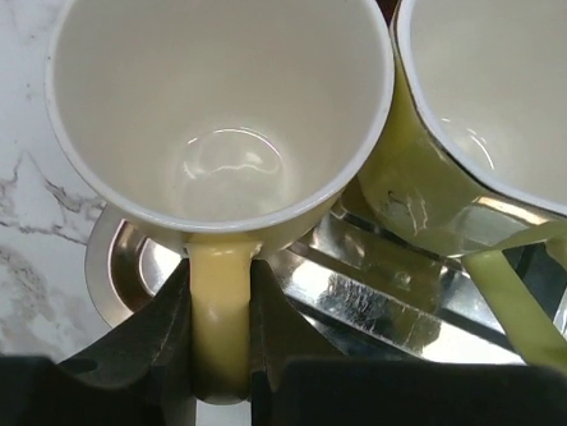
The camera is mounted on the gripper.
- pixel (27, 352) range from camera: 208 millimetres
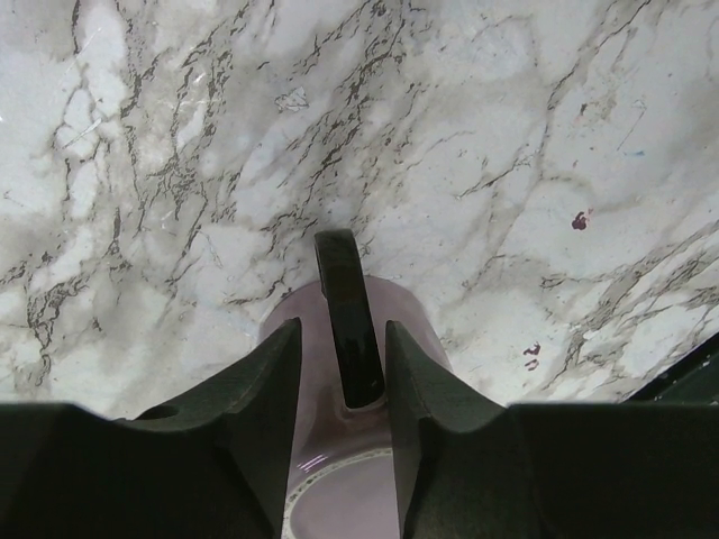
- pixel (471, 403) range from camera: 79 millimetres
